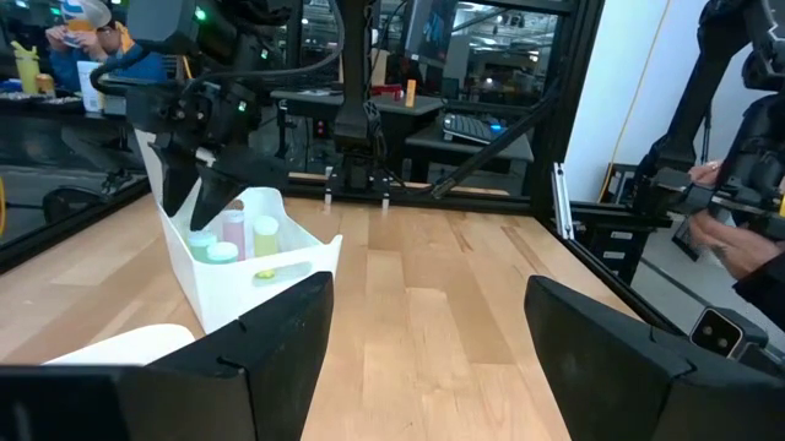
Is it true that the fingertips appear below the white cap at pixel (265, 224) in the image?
yes
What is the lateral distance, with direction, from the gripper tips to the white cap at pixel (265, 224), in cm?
left by 15.5 cm
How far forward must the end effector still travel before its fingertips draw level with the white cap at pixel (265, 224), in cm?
about 31.4 cm
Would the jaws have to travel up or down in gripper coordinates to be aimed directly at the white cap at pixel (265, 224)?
down
